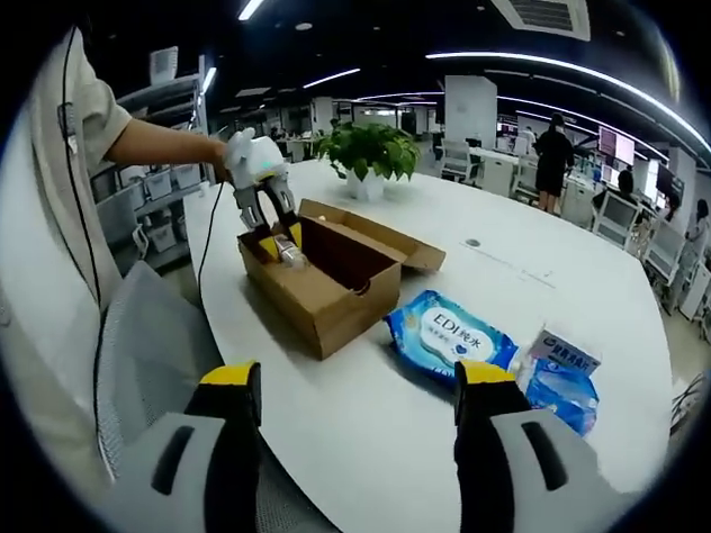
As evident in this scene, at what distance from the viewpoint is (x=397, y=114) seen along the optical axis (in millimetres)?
5221

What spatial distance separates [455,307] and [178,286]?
2250 mm

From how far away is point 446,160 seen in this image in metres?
3.097

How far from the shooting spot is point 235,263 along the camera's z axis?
52.5cm

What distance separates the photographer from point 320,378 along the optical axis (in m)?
0.282

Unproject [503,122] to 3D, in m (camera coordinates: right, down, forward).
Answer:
(3.747, -3.636, 4.293)

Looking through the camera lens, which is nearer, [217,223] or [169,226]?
[217,223]

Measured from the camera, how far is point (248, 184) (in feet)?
0.935

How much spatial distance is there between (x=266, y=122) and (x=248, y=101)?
87.7cm

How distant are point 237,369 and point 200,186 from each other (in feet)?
5.119

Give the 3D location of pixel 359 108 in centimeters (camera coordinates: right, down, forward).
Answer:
(10.4, -430.3, 542.5)

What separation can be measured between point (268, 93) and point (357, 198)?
6.604m

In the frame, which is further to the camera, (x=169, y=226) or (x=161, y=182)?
(x=169, y=226)

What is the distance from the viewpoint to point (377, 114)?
5.379m

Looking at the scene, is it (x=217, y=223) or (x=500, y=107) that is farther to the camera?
(x=500, y=107)

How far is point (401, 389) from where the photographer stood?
262mm

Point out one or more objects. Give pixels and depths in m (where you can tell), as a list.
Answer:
- plant (367, 154): 0.726 m
- smaller pack (560, 379)
- blue wipes pack (452, 332): 0.288 m

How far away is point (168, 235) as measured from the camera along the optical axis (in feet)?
6.426
